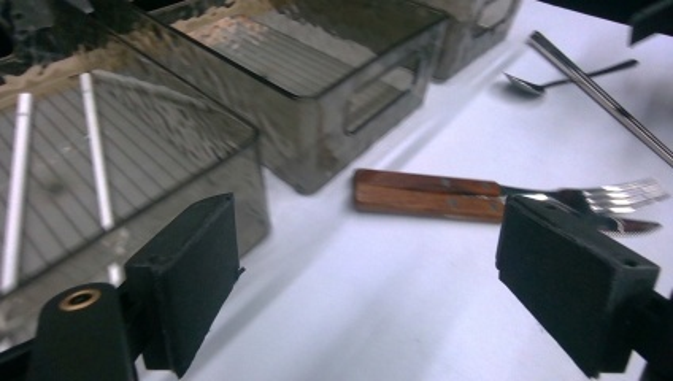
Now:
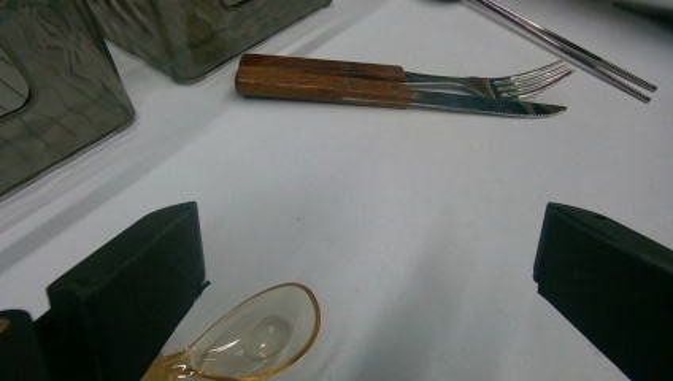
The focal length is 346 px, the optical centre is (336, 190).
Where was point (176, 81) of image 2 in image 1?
[300, 193]
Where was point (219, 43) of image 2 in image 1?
[338, 161]
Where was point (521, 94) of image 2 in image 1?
[613, 208]
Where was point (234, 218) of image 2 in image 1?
[362, 336]
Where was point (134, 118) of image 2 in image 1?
[270, 230]
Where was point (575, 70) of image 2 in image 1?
[667, 178]
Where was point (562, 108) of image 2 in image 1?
[657, 226]
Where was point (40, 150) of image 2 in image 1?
hidden
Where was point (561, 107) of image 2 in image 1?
[655, 224]
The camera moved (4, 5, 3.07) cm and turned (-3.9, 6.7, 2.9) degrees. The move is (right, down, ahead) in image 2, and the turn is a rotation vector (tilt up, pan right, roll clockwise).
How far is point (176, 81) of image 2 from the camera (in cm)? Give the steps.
Same point in image 1: (300, 193)
Lens distortion: small
Corrected for the turn = (300, 193) rotated by (3.9, -6.7, -2.9) degrees = (258, 172)
Disparity in y = 172 − 81 = 91 px
Pixels from centre = 172 − 190 = -18 px
Depth = (focal length × move down − pixels from centre × move ahead) ÷ disparity = (346 × 5 − (-18) × 3.07) ÷ 91 = (1730 − (-55.26)) ÷ 91 = 1785.26 ÷ 91 = 19.6 cm
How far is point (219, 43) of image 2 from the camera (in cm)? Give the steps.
Same point in image 1: (338, 161)
Lens distortion: small
Corrected for the turn = (338, 161) rotated by (3.9, -6.7, -2.9) degrees = (295, 138)
Disparity in y = 138 − 43 = 95 px
Pixels from centre = 138 − 190 = -52 px
Depth = (focal length × move down − pixels from centre × move ahead) ÷ disparity = (346 × 5 − (-52) × 3.07) ÷ 95 = (1730 − (-159.64)) ÷ 95 = 1889.64 ÷ 95 = 19.9 cm
